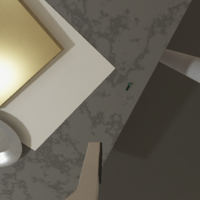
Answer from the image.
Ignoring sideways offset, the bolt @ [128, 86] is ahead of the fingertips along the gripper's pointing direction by 283 millimeters.
